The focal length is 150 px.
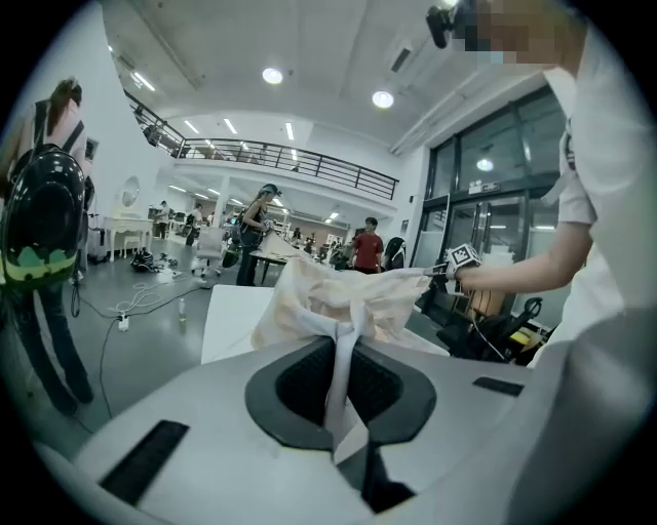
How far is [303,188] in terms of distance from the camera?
13.743ft

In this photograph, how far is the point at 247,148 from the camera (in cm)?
403.3

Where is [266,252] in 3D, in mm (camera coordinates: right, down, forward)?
(-798, -95, 1806)

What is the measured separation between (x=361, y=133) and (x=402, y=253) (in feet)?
13.39

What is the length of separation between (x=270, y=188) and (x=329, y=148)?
356.6cm

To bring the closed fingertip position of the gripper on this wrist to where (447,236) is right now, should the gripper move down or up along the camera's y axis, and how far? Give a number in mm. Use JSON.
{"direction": "up", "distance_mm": 569}

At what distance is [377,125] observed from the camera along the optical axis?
12.982 ft

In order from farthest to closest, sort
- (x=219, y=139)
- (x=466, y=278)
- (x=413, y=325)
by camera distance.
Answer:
(x=219, y=139) > (x=413, y=325) > (x=466, y=278)

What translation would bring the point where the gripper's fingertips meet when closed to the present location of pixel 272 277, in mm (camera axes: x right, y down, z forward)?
(-1324, 322, 3196)

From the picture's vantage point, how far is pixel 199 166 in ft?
11.73

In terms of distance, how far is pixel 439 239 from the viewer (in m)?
3.10

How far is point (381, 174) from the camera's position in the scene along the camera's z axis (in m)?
4.56

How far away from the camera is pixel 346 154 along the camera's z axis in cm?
442.8

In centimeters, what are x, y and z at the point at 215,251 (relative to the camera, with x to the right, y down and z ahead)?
(-215.2, -16.2, 246.7)

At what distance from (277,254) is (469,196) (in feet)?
11.40

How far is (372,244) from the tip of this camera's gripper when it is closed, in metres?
2.63

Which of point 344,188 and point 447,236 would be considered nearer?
point 447,236

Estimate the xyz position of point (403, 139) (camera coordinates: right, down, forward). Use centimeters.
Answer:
(219.9, -369.8, 379.0)

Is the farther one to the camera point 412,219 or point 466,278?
point 412,219

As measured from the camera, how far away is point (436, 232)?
3.23 meters

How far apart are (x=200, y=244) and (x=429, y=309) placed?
477.1 centimetres

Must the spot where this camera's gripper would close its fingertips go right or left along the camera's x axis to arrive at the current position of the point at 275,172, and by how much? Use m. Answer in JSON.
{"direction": "left", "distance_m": 1.616}

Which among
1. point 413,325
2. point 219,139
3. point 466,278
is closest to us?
point 466,278

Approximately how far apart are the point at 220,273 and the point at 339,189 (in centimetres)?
370.1

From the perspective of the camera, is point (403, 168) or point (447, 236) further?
point (403, 168)

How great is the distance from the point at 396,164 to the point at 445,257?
3.73m

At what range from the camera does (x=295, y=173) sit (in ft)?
13.20
